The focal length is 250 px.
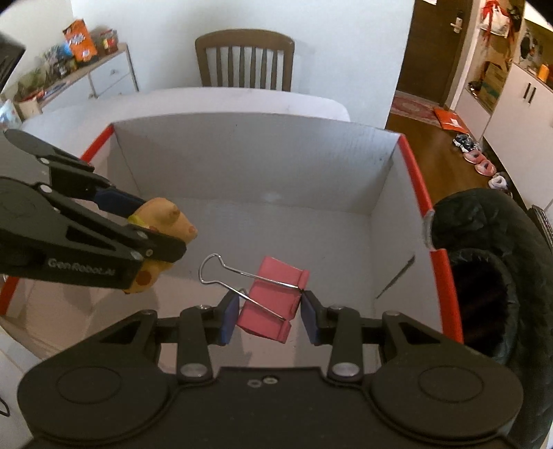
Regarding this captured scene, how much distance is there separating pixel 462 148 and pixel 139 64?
2.365 m

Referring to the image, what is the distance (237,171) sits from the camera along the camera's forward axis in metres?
0.248

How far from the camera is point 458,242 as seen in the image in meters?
0.348

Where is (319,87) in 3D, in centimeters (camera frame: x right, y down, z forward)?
(21.6, -66.3, 100.1)

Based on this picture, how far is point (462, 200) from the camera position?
352 millimetres

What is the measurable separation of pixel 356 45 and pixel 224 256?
1.049 meters

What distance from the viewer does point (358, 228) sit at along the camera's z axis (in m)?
0.259

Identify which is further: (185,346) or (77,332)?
(77,332)

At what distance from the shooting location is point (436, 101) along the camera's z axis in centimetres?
210.9

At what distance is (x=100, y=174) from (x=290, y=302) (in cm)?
20.8

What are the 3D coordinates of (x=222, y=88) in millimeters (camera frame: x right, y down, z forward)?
(-100, -304, 466)

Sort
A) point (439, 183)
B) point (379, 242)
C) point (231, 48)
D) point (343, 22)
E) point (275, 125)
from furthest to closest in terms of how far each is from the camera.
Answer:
point (439, 183)
point (231, 48)
point (343, 22)
point (379, 242)
point (275, 125)

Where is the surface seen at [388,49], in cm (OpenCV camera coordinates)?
(48.5, -76.8, 77.5)

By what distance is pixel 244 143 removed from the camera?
0.721ft

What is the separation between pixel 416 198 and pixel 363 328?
0.110 m

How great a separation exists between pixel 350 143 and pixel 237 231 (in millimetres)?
137

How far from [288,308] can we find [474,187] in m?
1.995

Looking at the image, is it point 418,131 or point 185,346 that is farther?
point 418,131

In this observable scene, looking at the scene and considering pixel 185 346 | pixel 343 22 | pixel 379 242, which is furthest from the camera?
pixel 343 22

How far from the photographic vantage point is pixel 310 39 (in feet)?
2.686

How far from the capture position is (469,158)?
1.559 m

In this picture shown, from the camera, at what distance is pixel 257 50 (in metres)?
0.880

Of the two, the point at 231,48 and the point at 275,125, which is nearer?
the point at 275,125
